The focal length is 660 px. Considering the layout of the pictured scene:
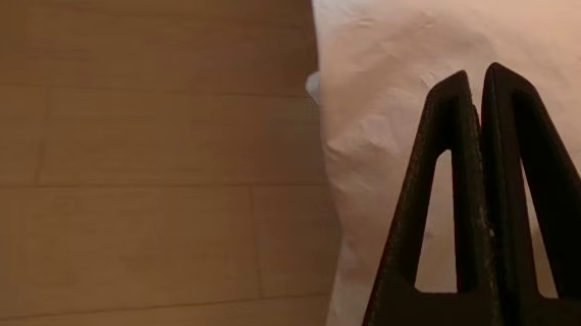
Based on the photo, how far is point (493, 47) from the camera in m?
0.492

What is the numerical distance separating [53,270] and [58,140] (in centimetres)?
20.9

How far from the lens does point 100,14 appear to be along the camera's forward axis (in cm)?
120.1

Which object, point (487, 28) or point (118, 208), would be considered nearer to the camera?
point (487, 28)

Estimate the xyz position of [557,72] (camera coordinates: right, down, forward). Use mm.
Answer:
(208, -70, 488)

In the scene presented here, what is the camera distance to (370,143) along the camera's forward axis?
55.5 cm

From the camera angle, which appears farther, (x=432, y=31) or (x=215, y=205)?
(x=215, y=205)

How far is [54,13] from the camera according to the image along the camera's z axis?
46.51 inches

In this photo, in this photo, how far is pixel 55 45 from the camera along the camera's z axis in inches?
45.08

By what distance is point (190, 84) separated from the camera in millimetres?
1151

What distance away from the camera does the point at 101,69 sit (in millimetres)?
1134

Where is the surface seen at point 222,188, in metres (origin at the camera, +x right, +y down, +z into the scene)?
(-0.096, 0.038, 1.044)

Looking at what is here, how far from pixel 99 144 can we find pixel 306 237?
336 millimetres

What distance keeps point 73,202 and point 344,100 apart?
0.563 meters

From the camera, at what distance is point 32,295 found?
90.8 cm

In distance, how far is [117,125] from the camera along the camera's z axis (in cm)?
107.8

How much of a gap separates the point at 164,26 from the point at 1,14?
0.814 feet

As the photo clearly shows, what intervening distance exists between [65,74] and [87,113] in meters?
0.083

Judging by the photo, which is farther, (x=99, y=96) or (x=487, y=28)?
(x=99, y=96)

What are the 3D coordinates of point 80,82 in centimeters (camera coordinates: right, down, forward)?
(-32.1, -12.9, 111.3)

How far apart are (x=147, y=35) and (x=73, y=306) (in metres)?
0.494
